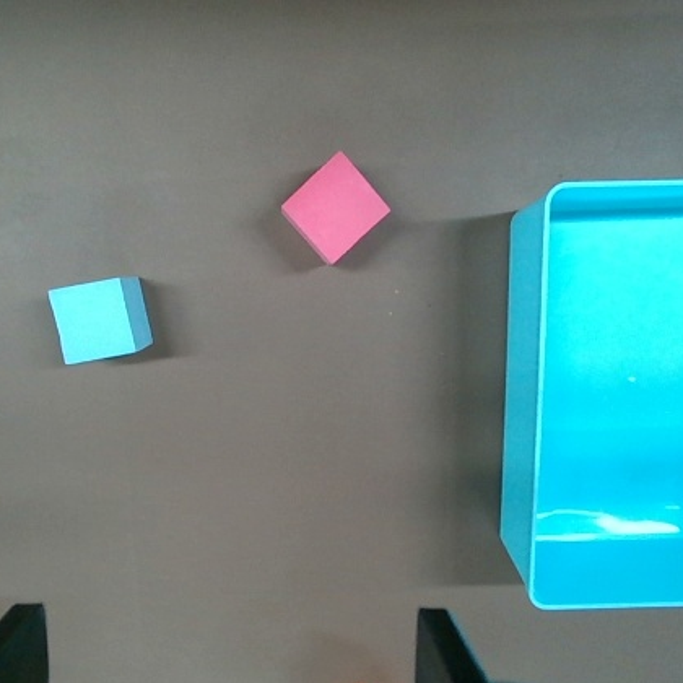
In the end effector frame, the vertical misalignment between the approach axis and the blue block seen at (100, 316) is 3.2 in up.
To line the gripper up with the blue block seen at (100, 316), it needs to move 4.8 in to the left.
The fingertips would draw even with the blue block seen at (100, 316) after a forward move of 12.9 in.
